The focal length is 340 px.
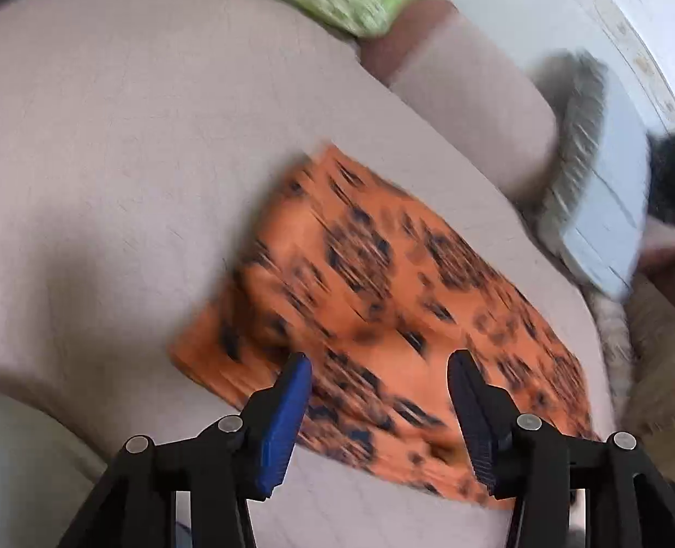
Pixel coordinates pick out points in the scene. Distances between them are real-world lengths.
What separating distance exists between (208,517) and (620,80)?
0.948 meters

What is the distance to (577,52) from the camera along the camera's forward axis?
491mm

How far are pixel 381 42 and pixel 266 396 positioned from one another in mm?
511

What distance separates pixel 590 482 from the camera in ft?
0.172

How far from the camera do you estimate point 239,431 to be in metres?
0.074

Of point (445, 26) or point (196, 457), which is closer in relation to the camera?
point (196, 457)

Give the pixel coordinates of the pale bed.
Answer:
[103, 145]

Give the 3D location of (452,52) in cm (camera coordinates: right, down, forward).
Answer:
(16.1, -32.9, 39.5)

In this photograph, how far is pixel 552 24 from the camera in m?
0.474

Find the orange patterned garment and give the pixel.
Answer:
(386, 292)

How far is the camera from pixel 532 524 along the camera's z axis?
4.0 centimetres

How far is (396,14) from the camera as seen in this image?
1.273 ft

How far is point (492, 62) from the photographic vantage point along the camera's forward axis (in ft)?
1.288

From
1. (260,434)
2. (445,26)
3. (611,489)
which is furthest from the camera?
(445,26)

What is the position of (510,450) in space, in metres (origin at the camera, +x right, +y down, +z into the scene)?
(0.041, 0.044, 0.066)

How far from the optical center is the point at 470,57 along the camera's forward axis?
39.5 centimetres
